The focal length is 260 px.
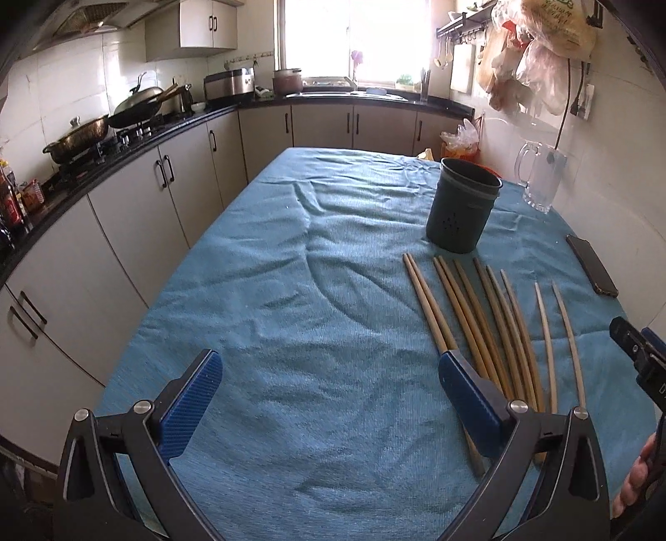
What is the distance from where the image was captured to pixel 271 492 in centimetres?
11.7

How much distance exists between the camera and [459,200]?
253mm

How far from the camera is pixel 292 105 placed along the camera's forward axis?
125.5 cm

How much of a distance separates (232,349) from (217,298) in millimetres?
64

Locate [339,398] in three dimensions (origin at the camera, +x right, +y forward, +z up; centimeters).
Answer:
(0.6, 17.3, -8.8)

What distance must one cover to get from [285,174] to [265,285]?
29.2cm

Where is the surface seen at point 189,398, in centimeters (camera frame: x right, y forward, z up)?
(-5.3, 7.6, -4.5)

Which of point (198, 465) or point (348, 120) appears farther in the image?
point (348, 120)

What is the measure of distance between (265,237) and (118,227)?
2.502ft

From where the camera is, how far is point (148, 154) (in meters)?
0.72

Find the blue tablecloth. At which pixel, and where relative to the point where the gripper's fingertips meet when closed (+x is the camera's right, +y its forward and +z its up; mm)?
(291, 291), offset (-39, 117, 21)

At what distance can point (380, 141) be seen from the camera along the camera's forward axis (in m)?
1.35

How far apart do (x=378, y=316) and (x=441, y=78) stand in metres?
1.98

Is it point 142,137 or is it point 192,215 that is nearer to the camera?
point 142,137

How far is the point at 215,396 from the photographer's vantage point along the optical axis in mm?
166

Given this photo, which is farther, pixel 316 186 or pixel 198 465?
pixel 316 186

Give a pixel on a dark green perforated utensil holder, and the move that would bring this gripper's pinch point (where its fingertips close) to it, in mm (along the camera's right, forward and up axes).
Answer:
(462, 206), offset (149, 126, 115)

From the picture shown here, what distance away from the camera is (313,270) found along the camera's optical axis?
27.0 cm

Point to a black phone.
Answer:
(591, 271)

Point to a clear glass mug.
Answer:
(539, 175)

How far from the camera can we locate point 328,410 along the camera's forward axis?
166mm
